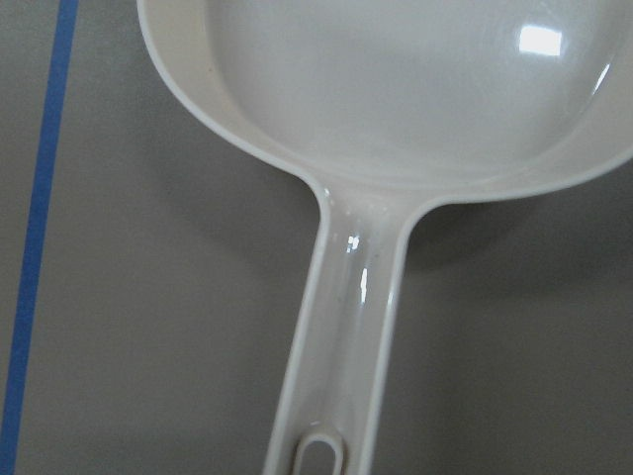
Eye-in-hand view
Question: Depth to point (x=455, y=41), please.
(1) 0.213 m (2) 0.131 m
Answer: (1) 0.213 m

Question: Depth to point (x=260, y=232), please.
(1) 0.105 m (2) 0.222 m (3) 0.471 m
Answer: (2) 0.222 m

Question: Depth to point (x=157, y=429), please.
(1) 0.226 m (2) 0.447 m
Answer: (1) 0.226 m

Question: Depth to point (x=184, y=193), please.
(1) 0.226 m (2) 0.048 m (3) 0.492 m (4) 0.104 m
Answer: (1) 0.226 m

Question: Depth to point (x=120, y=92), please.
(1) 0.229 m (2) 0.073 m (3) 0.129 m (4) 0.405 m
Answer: (1) 0.229 m

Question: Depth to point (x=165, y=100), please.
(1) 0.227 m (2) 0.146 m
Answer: (1) 0.227 m

